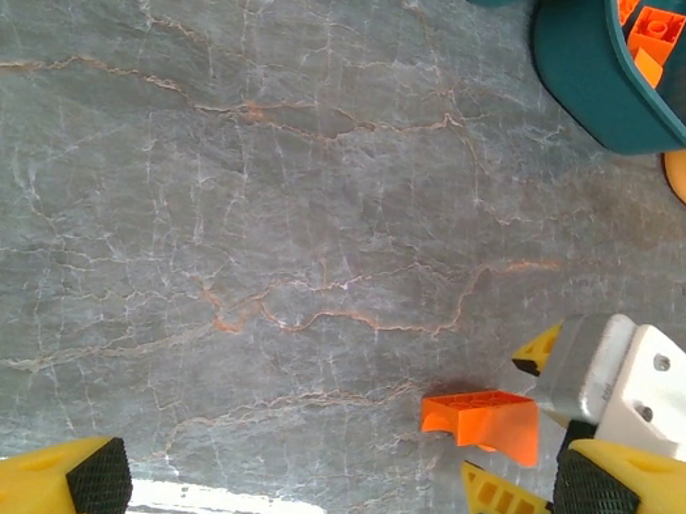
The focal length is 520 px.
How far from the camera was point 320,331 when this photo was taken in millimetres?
262

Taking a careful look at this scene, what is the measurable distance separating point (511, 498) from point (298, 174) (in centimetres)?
18.9

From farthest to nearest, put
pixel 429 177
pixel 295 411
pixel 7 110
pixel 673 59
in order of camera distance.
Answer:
pixel 673 59
pixel 429 177
pixel 295 411
pixel 7 110

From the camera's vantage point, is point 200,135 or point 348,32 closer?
point 200,135

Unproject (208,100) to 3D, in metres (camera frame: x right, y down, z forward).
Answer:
(-0.061, -0.071, 0.234)

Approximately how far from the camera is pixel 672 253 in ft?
1.449

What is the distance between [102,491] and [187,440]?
15.2cm

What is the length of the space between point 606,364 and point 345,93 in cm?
18.0

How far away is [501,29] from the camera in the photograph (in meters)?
0.336

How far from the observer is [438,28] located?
12.13 inches

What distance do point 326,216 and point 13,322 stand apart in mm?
145

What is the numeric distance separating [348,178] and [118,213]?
0.116 meters

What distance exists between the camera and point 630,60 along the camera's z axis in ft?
0.965

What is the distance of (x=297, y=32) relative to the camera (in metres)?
0.259

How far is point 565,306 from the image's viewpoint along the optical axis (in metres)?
0.365

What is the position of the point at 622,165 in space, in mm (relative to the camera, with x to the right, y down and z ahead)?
(219, -71, 405)

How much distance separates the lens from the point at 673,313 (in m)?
0.441

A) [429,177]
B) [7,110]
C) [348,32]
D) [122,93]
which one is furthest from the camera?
[429,177]

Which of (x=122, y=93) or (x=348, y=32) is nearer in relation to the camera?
(x=122, y=93)

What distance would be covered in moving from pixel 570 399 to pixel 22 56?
0.782 feet

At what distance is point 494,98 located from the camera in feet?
1.089

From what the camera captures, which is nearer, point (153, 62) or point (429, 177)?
point (153, 62)

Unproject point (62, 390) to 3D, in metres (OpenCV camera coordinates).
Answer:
(-0.112, 0.053, 0.200)
